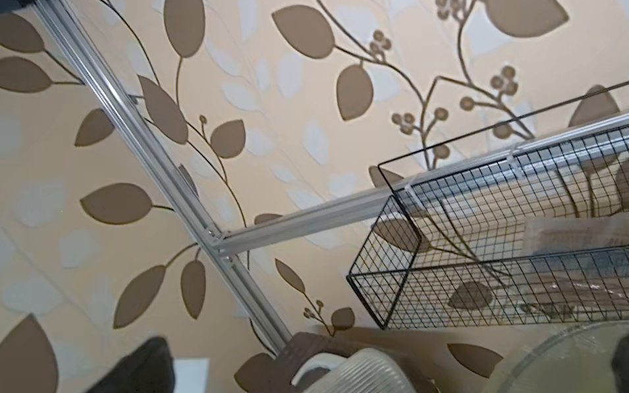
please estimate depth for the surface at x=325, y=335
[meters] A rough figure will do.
0.99 m
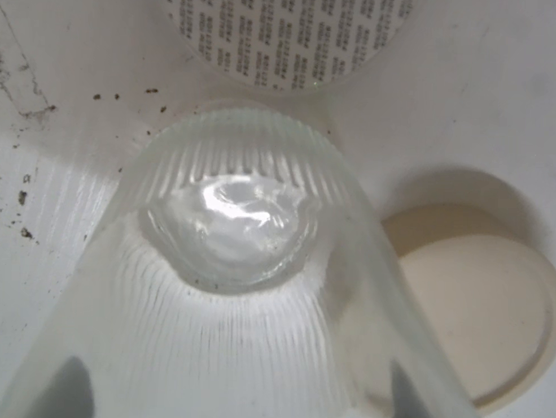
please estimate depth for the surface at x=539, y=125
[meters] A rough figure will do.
0.14 m
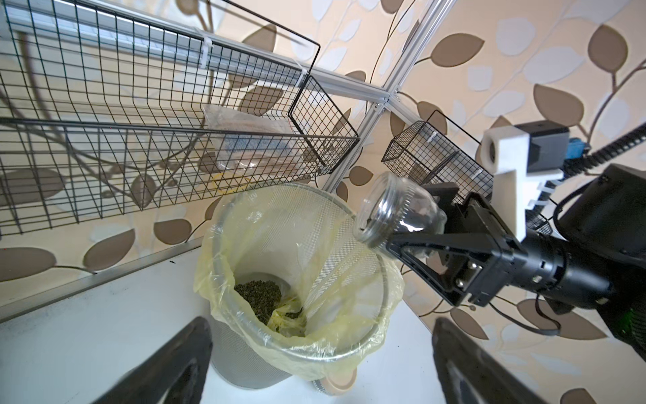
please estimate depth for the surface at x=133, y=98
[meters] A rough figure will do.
0.28 m
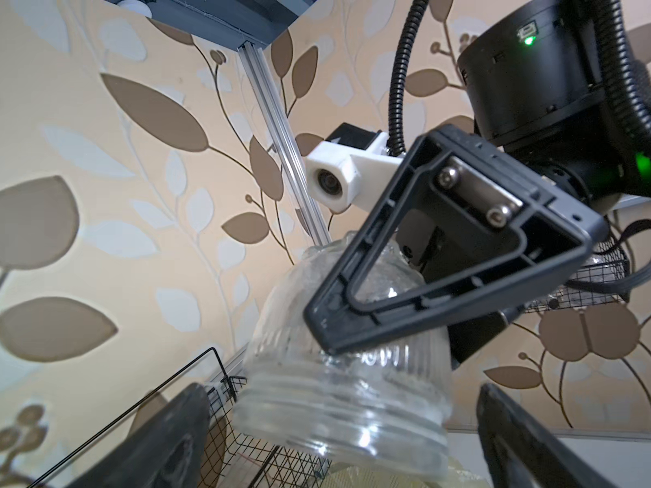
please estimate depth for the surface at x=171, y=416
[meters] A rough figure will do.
0.08 m
